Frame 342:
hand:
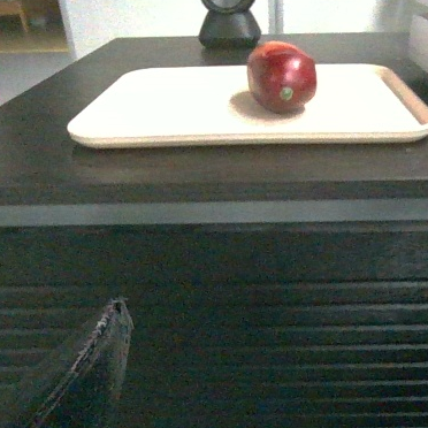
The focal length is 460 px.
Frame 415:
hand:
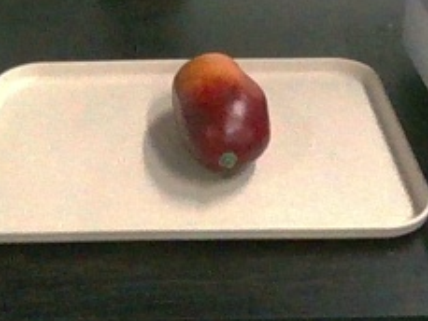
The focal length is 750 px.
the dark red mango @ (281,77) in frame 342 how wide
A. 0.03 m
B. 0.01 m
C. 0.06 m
C
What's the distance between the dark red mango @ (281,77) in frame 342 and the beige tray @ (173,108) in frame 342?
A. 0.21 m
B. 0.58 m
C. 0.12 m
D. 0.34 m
C
